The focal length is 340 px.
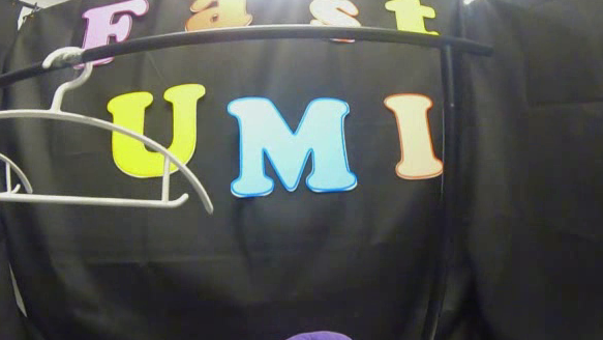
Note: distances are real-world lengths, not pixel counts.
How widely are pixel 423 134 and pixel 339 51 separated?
39.1cm

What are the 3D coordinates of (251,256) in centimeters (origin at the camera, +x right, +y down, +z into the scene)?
(-13.4, 26.1, 85.3)

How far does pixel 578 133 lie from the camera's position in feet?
1.917

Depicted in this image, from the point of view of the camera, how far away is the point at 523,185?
769 millimetres

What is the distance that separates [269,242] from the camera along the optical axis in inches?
34.05

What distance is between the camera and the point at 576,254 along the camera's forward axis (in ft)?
1.761

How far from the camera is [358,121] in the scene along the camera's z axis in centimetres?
94.3

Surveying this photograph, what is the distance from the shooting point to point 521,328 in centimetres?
63.5

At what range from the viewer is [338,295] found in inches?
34.35

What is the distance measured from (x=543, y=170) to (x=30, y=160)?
1.476 meters

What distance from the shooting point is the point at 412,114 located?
966mm

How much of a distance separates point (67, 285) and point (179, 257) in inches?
15.62

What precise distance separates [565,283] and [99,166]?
126.7 centimetres

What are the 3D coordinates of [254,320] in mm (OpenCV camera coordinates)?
(-133, 478, 839)
